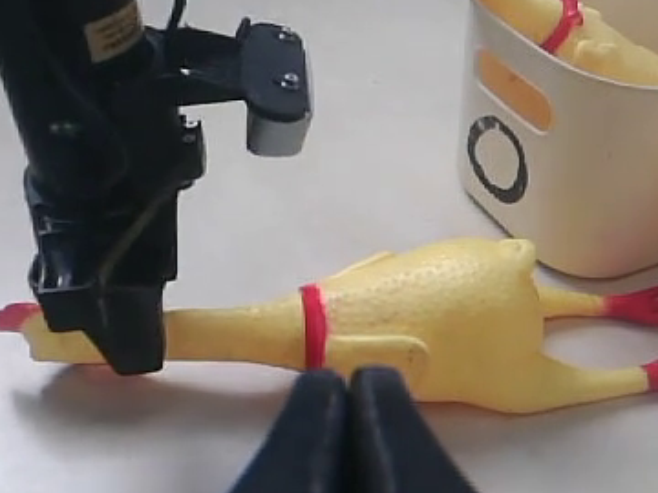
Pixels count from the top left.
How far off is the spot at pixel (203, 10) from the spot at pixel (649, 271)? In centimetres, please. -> 49.1 cm
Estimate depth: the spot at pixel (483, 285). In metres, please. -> 0.444 m
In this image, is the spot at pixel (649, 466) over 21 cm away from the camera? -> yes
